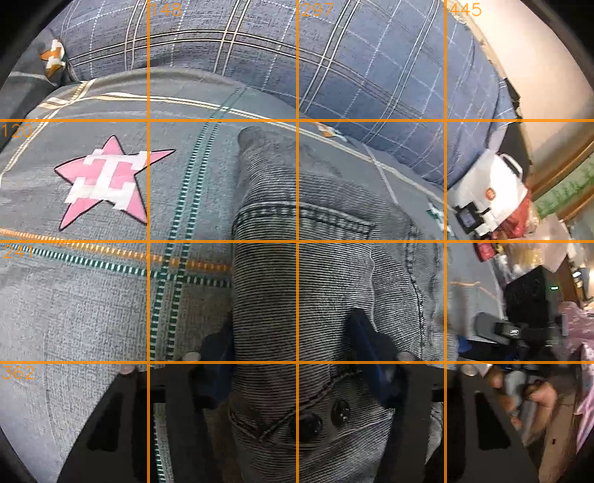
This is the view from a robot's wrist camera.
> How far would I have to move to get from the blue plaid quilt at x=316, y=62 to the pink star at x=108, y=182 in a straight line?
0.351 m.
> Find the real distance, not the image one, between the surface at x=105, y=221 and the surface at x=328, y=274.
0.145 m.
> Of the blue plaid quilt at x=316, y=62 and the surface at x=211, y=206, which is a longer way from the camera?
The blue plaid quilt at x=316, y=62.
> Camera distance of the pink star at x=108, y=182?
0.121 m.
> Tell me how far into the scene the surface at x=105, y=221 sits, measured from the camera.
0.111 m.
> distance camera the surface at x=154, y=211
0.132 m.
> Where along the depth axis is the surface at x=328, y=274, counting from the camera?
0.112 m.
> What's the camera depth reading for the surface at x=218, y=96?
0.244 m.
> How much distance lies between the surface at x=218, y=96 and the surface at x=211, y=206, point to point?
0.206 m.
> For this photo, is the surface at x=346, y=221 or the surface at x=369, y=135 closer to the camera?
The surface at x=346, y=221.
